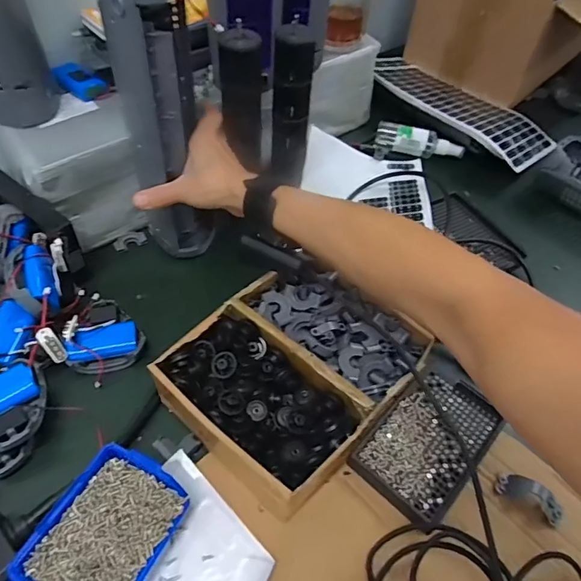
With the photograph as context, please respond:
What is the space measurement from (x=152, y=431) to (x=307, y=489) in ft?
0.500

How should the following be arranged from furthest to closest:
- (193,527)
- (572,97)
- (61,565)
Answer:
(572,97) → (193,527) → (61,565)

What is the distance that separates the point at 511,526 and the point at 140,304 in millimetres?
423

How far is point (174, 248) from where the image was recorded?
54.7cm

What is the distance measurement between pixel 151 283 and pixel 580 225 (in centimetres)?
56.4

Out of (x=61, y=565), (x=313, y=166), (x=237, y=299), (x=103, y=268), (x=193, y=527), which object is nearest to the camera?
(x=61, y=565)

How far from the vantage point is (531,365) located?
0.244 metres

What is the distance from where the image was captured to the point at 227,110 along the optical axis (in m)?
0.512

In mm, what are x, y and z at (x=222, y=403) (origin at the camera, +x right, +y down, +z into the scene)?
(-58, 96, 399)

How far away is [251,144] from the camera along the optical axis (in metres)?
0.538

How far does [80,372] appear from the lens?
46.6cm

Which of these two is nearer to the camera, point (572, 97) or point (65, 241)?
point (65, 241)

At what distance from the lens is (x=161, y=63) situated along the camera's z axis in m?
0.392

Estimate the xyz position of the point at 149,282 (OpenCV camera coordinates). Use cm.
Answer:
(-16.2, -0.9, 54.3)

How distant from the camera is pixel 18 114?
0.503m

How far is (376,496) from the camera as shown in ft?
1.352

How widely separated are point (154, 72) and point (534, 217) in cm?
51.8

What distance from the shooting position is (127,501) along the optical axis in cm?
36.8

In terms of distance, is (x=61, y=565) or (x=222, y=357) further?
(x=222, y=357)

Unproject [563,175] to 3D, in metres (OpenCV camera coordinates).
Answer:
(0.362, -0.153, 0.626)

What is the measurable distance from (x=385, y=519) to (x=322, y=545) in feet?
0.196

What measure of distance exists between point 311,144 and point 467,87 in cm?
35.3

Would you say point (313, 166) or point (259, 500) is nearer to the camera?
point (259, 500)
